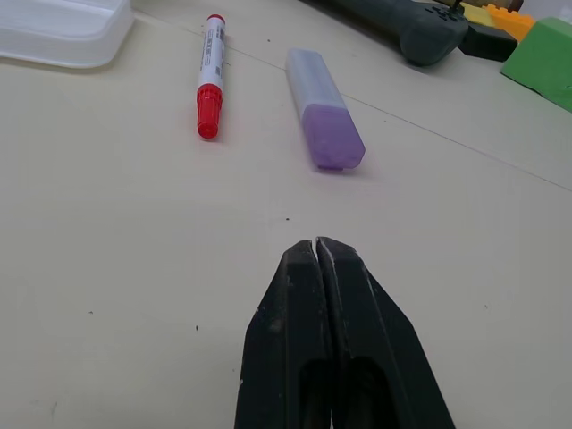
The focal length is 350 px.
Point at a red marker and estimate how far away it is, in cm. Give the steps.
Position in the image: (210, 74)
Edges: (200, 76), (223, 78)
Size in the image = √((223 − 200)² + (78 − 76)²) = 23 px
Actual size ≈ 1.3 cm
Distance = focal length × actual size / size in the image = 350 × 1.3 / 23 = 19.8 cm
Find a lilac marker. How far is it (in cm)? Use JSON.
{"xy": [323, 120], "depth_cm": 17.8}
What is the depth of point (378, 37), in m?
0.332
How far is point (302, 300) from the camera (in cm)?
6.9
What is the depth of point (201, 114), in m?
0.172
